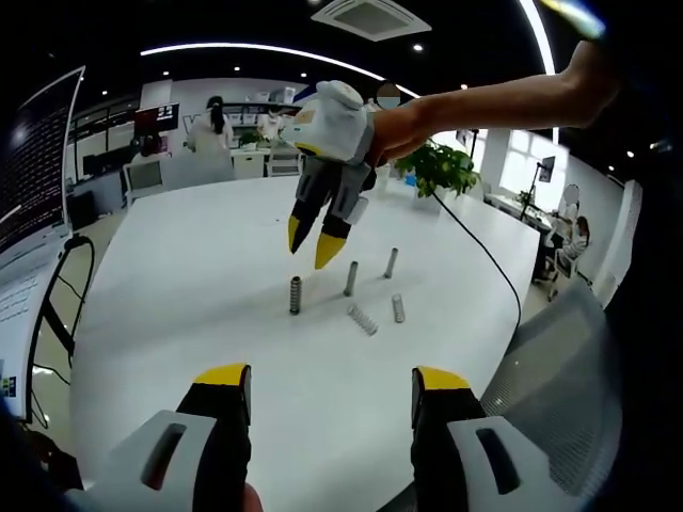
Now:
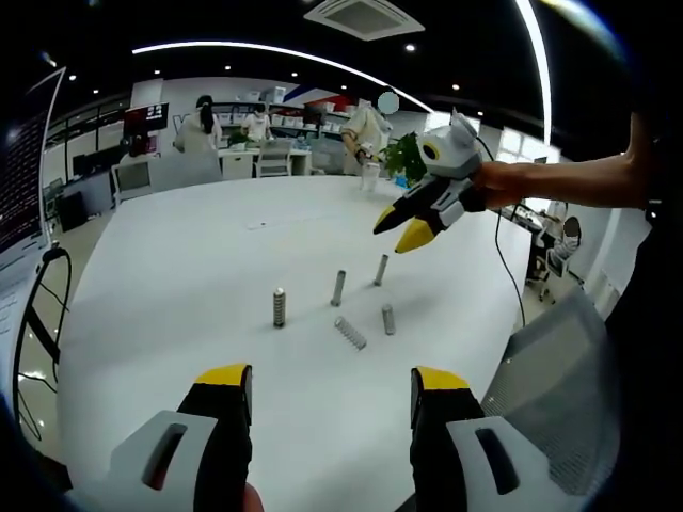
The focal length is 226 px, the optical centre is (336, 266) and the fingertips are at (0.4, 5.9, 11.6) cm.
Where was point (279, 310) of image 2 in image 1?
[295, 297]
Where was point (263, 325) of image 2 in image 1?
[278, 313]
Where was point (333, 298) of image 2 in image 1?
[346, 288]
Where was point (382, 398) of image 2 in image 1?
[388, 387]
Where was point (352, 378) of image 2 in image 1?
[363, 362]
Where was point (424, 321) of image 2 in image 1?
[433, 310]
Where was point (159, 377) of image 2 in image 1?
[172, 365]
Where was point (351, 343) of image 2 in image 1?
[362, 329]
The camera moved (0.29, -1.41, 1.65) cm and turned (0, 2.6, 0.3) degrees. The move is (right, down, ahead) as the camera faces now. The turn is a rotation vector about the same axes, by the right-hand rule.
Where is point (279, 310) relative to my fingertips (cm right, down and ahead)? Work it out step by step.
In image 1: (295, 297)
Lens distortion: too large to triangulate
Depth by eye ≈ 26.9 cm
Right of the camera ≈ -7.1 cm
Down from the camera ≈ 5.5 cm
From the fingertips = (right, down, depth) - fingertips = (-7.1, 5.5, 26.9) - (0.4, 5.9, 11.6) = (-7.5, -0.4, 15.3) cm
Between the fingers? no
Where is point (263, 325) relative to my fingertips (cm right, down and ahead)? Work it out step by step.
In image 1: (278, 313)
Lens distortion: too large to triangulate
Depth by eye ≈ 28.4 cm
Right of the camera ≈ -9.8 cm
Down from the camera ≈ 8.0 cm
From the fingertips = (right, down, depth) - fingertips = (-9.8, 8.0, 28.4) - (0.4, 5.9, 11.6) = (-10.2, 2.1, 16.8) cm
Between the fingers? no
